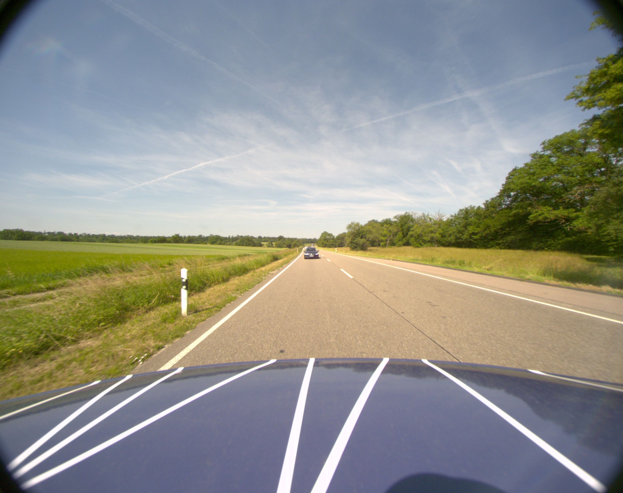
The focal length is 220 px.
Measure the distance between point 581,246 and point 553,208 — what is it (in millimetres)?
8292

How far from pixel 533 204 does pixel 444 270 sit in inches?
1837

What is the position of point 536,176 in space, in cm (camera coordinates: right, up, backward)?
(4516, 1458, -4418)

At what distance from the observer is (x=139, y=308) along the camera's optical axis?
5.64 metres

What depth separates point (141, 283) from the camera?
6.30m

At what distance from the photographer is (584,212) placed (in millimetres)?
36838

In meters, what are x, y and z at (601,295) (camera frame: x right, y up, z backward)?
(8.90, -1.45, -6.75)

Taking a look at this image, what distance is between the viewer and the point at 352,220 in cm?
5965

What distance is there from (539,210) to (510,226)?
46.4 ft

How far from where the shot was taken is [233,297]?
24.9 ft

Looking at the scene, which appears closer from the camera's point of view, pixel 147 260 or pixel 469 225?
pixel 147 260

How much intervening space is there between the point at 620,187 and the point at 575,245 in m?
20.8

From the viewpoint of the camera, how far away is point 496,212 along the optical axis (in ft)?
188

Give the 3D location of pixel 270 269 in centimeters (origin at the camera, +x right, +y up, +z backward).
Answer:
(-325, -154, -1673)

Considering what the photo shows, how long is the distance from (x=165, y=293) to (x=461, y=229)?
77316mm

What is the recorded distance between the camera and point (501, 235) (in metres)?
53.4

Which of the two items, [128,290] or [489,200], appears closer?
[128,290]

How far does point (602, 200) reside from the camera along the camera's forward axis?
90.9ft

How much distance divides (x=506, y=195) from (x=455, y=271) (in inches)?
2270

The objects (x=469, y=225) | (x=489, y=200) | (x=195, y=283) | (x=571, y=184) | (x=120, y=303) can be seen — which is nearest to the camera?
(x=120, y=303)

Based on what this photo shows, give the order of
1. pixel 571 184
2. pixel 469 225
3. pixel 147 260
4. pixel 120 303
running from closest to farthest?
1. pixel 120 303
2. pixel 147 260
3. pixel 571 184
4. pixel 469 225

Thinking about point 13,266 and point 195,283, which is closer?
point 195,283

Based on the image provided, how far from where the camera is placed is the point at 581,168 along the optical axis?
36.9 metres
